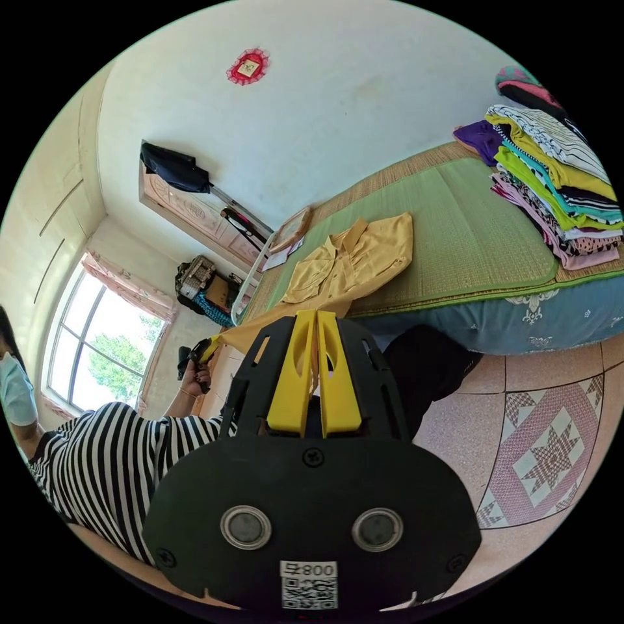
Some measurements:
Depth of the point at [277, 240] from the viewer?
129.5 cm

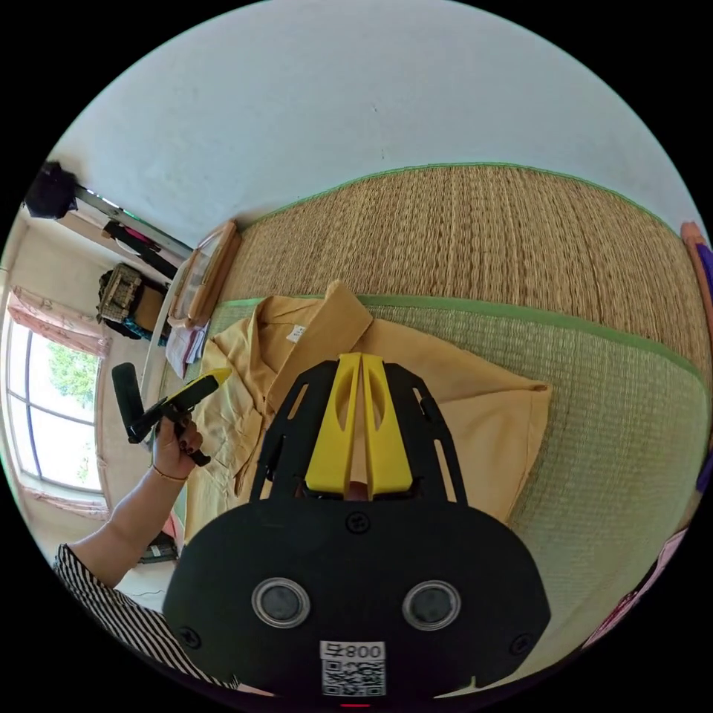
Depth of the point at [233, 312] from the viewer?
39.3 cm

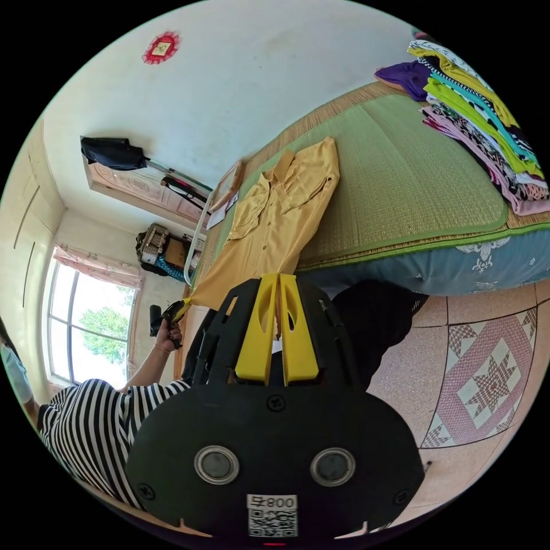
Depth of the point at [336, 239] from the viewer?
34.4 cm

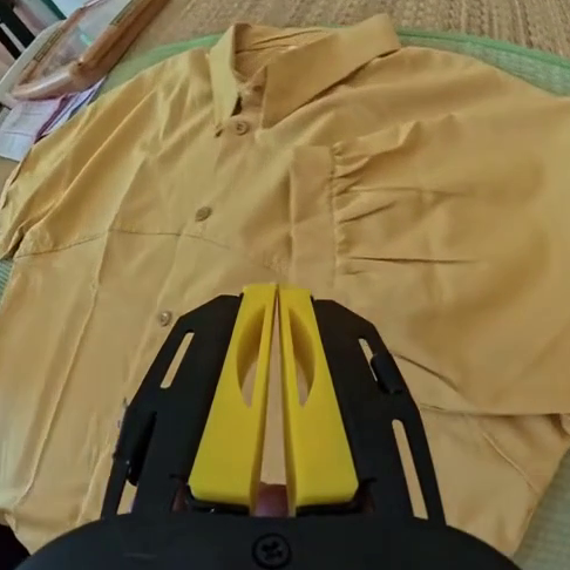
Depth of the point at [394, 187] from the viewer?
23.6 cm

